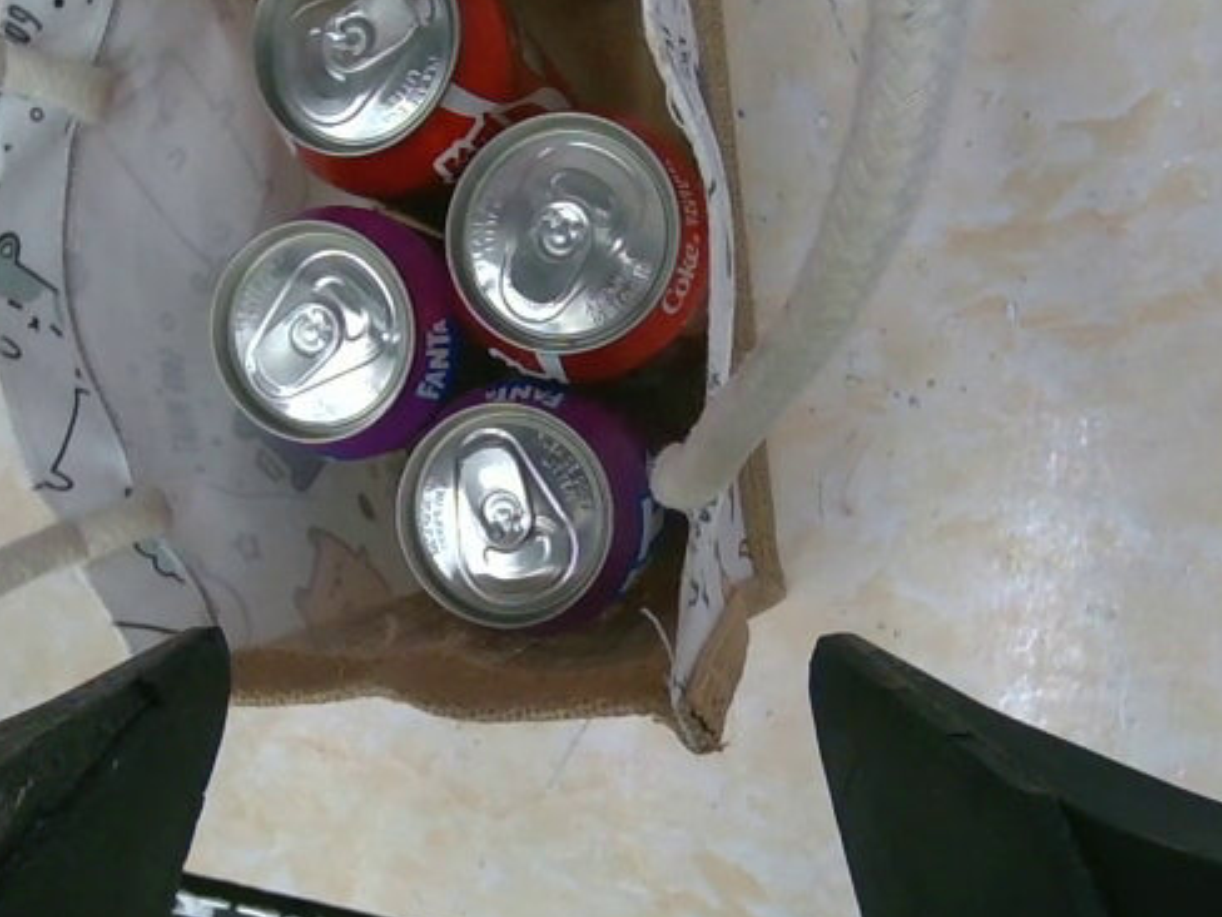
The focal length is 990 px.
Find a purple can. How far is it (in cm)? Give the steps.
Location: (336, 344)
Edges: (336, 209), (336, 457)
Span in the image = 457 − 209 = 248 px
True span ≈ 6.1 cm
Distance from the camera = focal length × true span / span in the image = 990 × 6.1 / 248 = 24.4 cm
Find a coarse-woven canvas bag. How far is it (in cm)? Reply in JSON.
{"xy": [113, 219], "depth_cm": 26.3}
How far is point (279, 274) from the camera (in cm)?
24.2
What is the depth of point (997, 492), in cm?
31.3
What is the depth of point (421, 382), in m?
0.243
